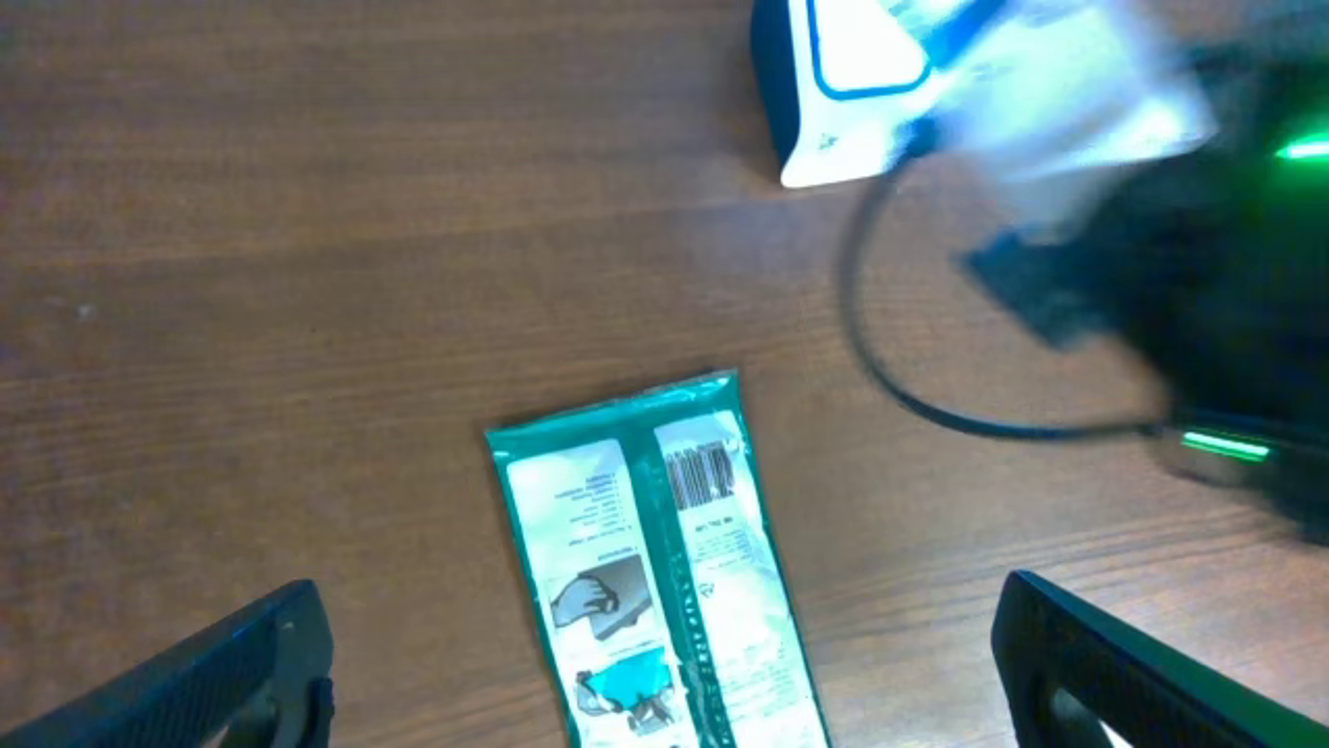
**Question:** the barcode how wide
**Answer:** That'd be about 0.035 meters.

